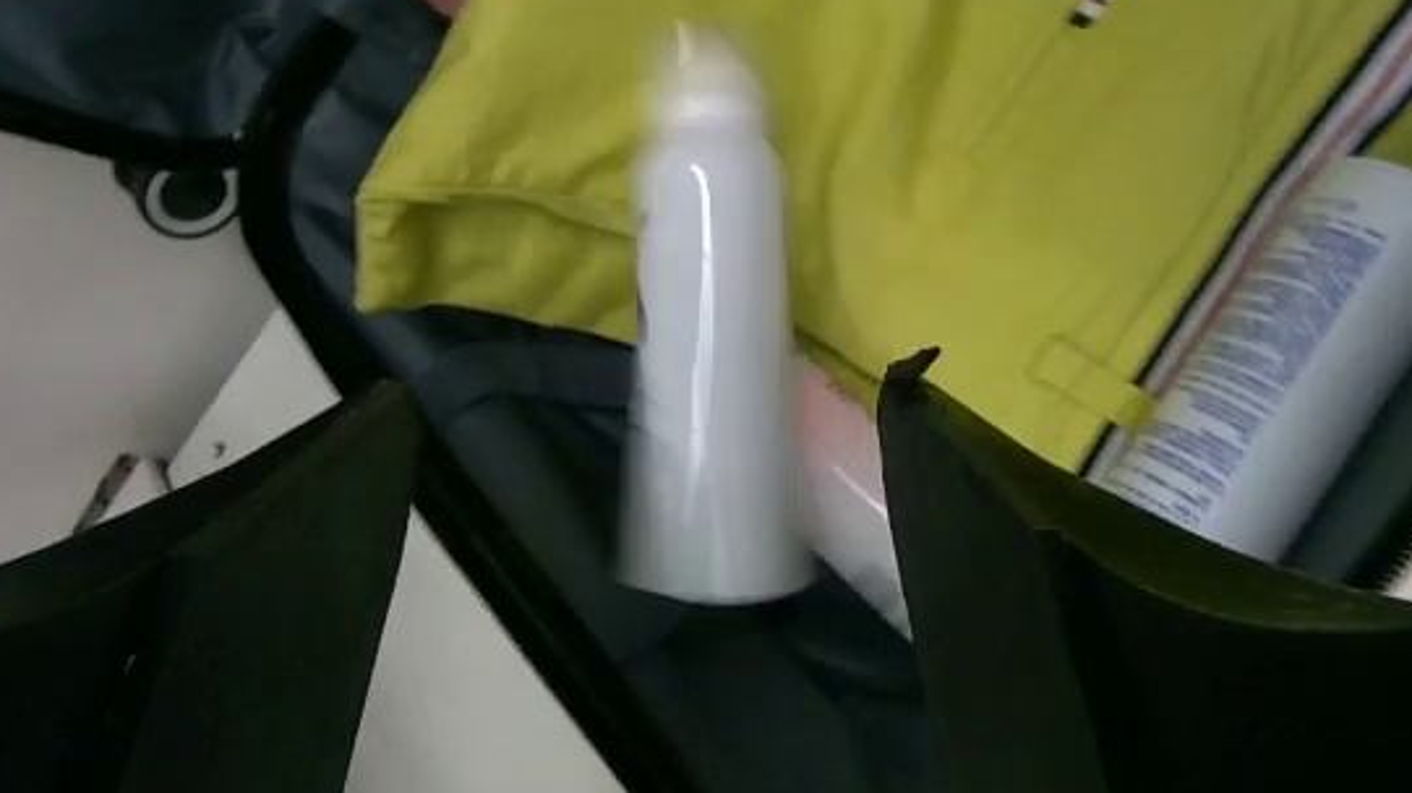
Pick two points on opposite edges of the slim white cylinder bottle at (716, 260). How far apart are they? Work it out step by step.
Physical span: about 17.0 cm
Edge pixels: (716, 35), (716, 603)
Span in pixels = 603 - 35 = 568 px
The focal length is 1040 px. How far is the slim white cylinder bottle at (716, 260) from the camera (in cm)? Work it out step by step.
Depth = focal length * physical span / span in pixels = 1040 * 17.0 / 568 = 31.1 cm
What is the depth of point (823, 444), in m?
0.32
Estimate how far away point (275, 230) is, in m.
0.43
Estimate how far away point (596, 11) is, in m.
0.31
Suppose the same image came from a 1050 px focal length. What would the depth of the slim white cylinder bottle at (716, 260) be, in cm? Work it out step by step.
Depth = focal length * physical span / span in pixels = 1050 * 17.0 / 568 = 31.4 cm
